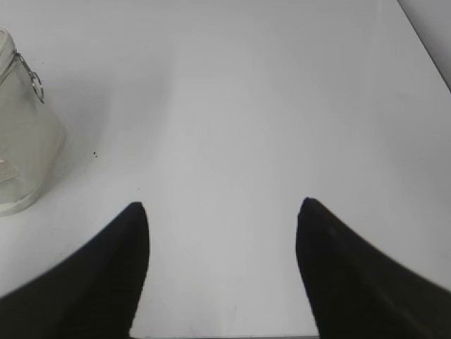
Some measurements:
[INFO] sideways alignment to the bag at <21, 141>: 7.7 inches to the left
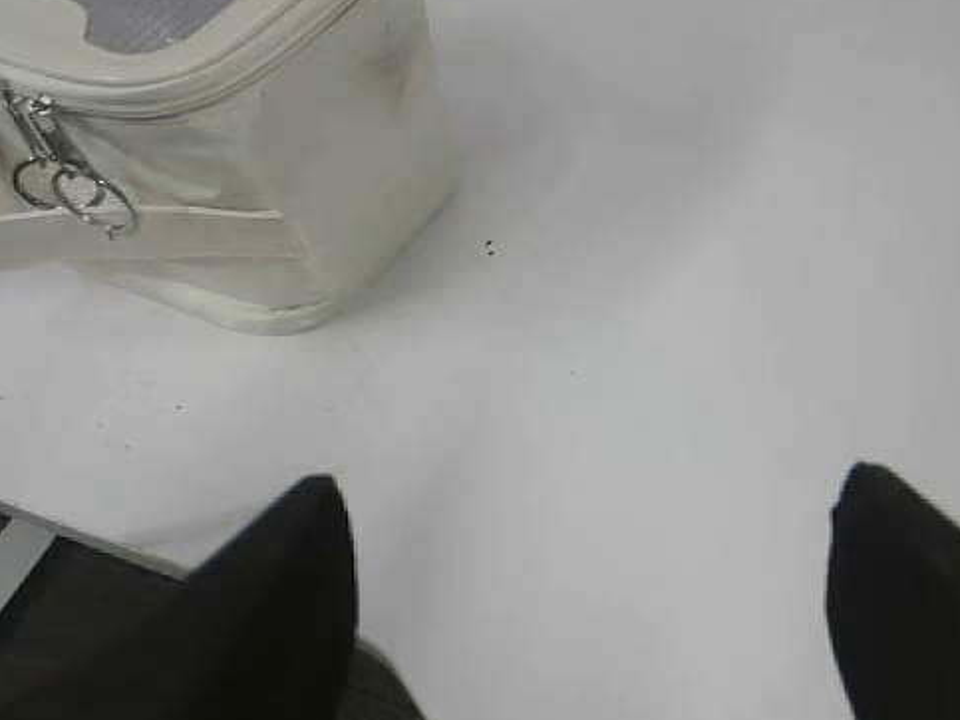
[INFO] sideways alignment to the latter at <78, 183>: 7.5 inches to the left
